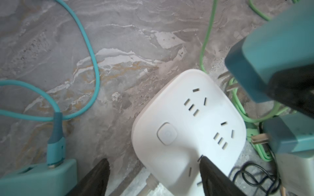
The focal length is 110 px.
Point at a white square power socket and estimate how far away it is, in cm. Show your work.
Position in the image: (186, 127)
Endpoints: (149, 171), (230, 101)
Span in pixels = √((230 − 149)² + (171 − 101)²) = 107 px
Actual span ≈ 9.8 cm
Depth = focal length × actual span ÷ span in pixels = 110 × 9.8 ÷ 107 = 10.1 cm
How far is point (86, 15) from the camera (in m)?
0.11
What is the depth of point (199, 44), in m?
0.14
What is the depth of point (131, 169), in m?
0.11
